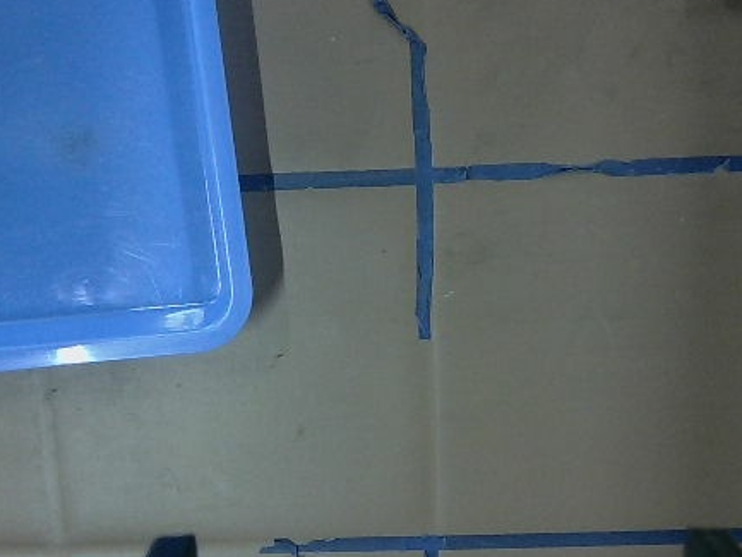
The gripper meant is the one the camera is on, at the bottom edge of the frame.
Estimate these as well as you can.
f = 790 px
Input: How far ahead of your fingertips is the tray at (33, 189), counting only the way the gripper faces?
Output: 33.5cm
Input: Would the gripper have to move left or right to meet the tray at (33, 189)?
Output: Left
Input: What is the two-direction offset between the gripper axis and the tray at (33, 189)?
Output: 22.4cm left and 7.2cm up
